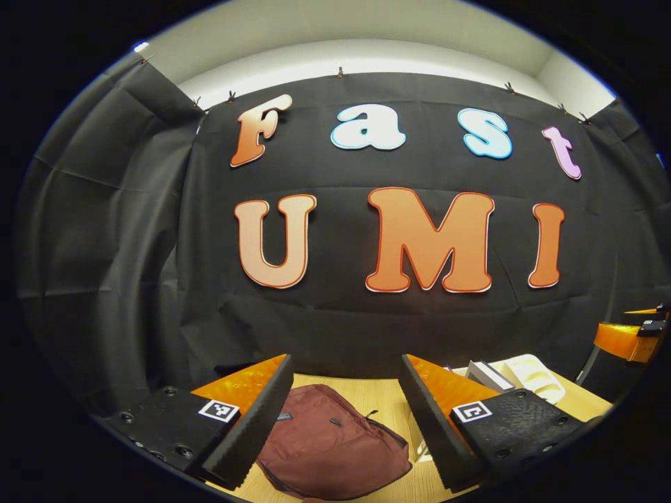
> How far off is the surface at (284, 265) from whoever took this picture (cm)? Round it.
65 centimetres
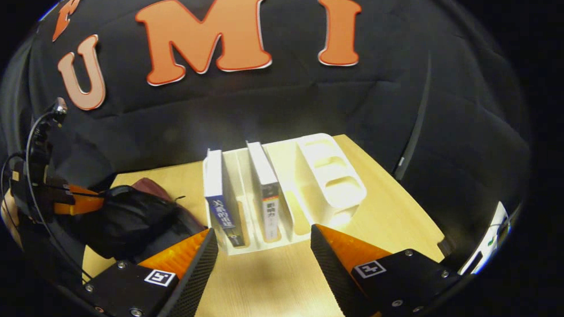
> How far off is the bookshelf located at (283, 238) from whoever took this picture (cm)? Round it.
43 centimetres
